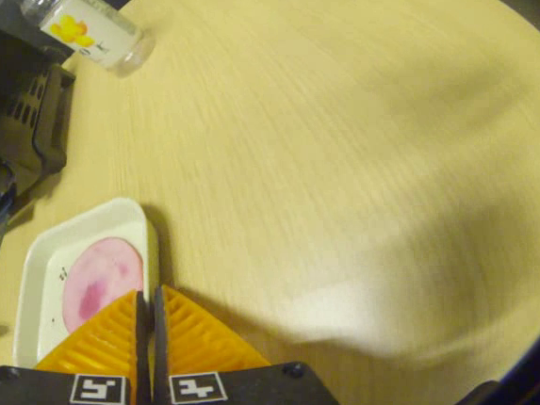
- What's the as-the-crow-flies distance from the spot at pixel (180, 370) to the white tray at (43, 290)?
- 18.6 cm
- Is the spot at pixel (281, 362) nearer the camera than the white tray at (43, 290) is? Reply YES or NO.
- YES
- Could you work out the distance between the spot at pixel (281, 362) and the spot at pixel (94, 218)?
- 15.2 cm
- What's the straight distance from the spot at pixel (207, 347) over to the spot at pixel (223, 108)?
- 15.5 cm
